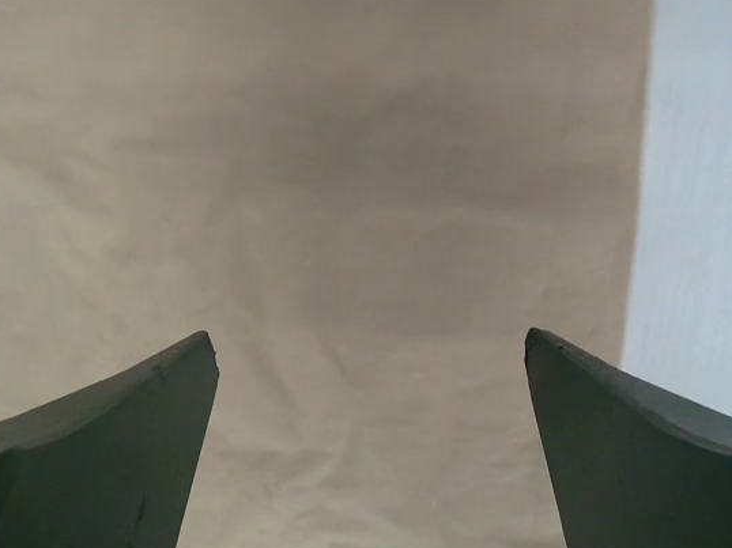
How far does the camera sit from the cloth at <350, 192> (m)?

About 0.223 metres

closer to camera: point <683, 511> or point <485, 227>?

Point <683, 511>

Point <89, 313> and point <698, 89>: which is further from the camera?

Point <89, 313>

